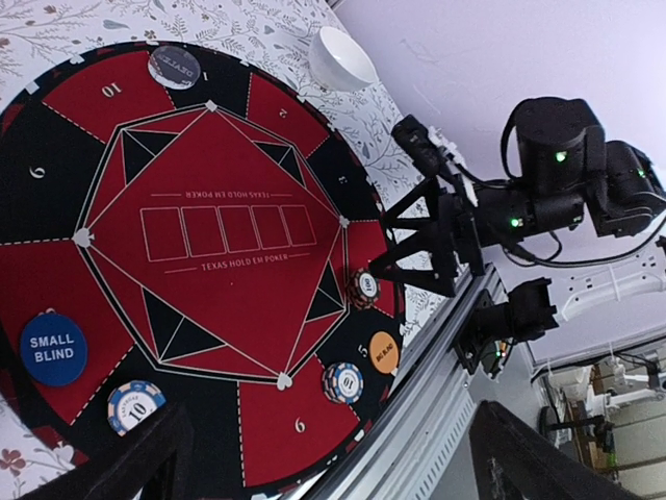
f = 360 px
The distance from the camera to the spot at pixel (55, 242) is 20 centimeters.
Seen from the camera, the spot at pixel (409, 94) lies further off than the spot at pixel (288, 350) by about 42 centimeters.
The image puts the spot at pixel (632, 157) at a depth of 24 centimeters.
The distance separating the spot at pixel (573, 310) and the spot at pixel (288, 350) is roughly 41 centimeters.
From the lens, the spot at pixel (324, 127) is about 47 centimeters away.
